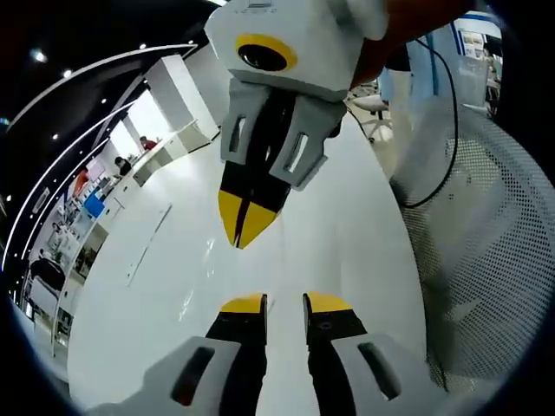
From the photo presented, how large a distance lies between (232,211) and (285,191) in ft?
0.149

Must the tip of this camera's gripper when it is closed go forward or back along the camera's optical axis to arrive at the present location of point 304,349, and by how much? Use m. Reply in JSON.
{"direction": "forward", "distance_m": 0.028}

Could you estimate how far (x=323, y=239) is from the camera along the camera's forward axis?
249 millimetres

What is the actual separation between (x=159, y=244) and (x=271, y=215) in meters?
0.400

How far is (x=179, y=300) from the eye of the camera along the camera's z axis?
0.248m

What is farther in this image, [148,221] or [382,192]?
[148,221]

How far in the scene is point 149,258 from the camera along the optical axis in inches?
14.22

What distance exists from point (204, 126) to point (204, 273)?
4.385m

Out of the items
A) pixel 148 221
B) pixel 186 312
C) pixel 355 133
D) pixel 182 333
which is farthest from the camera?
pixel 148 221

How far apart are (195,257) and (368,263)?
0.953 ft

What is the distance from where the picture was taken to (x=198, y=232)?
36.0 centimetres

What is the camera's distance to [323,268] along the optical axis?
8.58 inches

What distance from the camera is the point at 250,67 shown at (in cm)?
7.9

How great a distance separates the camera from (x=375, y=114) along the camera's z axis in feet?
6.396

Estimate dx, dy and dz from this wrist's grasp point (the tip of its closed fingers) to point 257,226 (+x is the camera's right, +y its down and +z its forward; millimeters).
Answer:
(-16, -36, 20)

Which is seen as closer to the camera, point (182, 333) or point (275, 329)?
point (275, 329)

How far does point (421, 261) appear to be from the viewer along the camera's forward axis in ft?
0.620

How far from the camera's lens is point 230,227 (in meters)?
0.149

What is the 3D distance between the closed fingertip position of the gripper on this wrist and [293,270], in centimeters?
11.2

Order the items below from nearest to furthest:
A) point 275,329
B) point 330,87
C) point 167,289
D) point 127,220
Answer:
point 330,87 < point 275,329 < point 167,289 < point 127,220

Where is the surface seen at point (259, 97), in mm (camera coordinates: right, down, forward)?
(-15, -77, 110)

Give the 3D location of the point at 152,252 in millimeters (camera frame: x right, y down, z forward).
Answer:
(-333, 115, 374)

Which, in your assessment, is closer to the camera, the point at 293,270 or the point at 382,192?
the point at 293,270

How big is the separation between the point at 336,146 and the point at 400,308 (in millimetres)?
371

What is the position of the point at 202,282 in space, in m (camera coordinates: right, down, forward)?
(-0.130, 0.123, 0.262)

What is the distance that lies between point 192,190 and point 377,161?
51.0cm

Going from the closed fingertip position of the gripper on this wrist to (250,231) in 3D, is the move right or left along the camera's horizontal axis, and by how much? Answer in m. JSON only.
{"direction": "left", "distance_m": 0.023}
